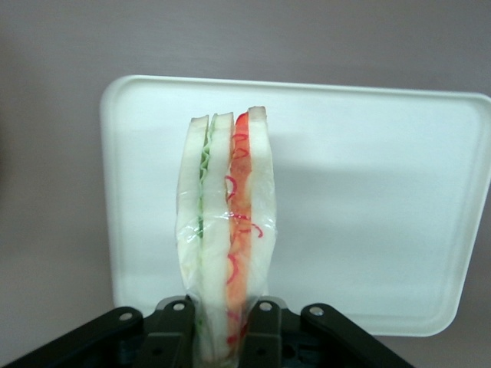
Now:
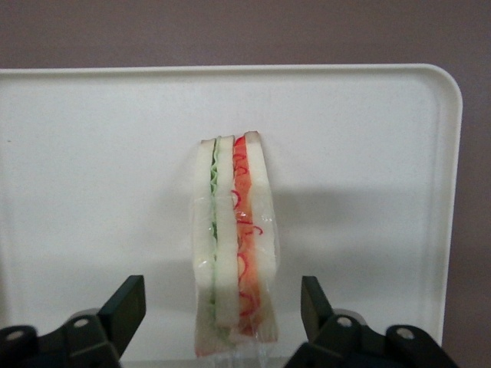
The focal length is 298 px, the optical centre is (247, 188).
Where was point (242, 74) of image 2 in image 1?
[329, 91]
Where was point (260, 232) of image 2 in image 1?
moved
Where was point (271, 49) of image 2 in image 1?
[354, 72]
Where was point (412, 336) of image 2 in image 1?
on the gripper
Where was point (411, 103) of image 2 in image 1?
[461, 123]
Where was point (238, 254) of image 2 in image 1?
moved
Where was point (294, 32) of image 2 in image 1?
[375, 60]
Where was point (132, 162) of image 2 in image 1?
hidden
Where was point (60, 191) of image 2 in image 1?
[174, 173]
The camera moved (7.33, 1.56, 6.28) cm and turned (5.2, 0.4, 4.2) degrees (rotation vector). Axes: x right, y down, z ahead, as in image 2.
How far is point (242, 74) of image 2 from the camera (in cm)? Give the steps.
Same point in image 1: (329, 91)
Lens distortion: small
Corrected for the turn = (329, 91) rotated by (-5.2, -0.4, -4.2) degrees = (319, 115)
Shift in x = 319 − 242 = 77 px
Pixels from centre = 319 − 247 = 72 px
Depth = (focal length × move right − pixels from centre × move ahead) ÷ shift = (298 × 7.33 − 72 × 6.28) ÷ 77 = (2184.34 − 452.16) ÷ 77 = 1732.18 ÷ 77 = 22.5 cm
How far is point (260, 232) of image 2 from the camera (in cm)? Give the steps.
Same point in image 1: it moved, so can't triangulate
Estimated depth ≈ 17.2 cm
